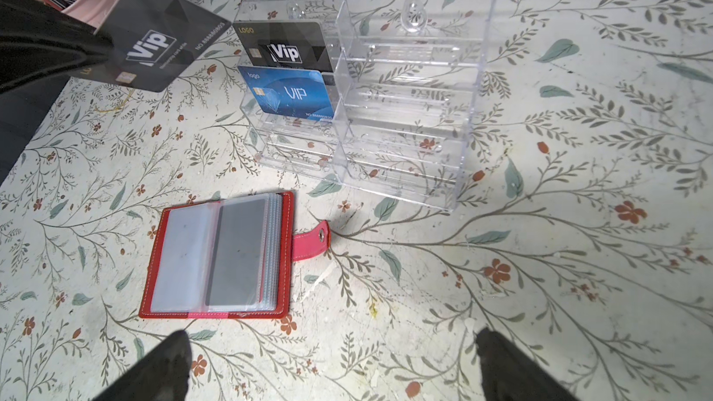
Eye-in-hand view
* **tool tip to the blue card located at (x=290, y=95) along axis:** 8.0 in
* **tool tip to the dark grey plastic card located at (x=155, y=37) along axis:** 4.0 in
* **tool tip to the black card located at (x=282, y=47) along axis:** 7.6 in
* **tool tip to the red leather-like booklet card holder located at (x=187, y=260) along axis:** 6.1 in
* **TCP correction for the black card located at (x=282, y=47):** left: 1.9 in, then up: 2.9 in
* **fingertip-to-red leather-like booklet card holder lateral offset:** left: 5.8 in
* **the blue card located at (x=290, y=95) in-plane end effector correction:** left: 1.8 in, then up: 1.4 in
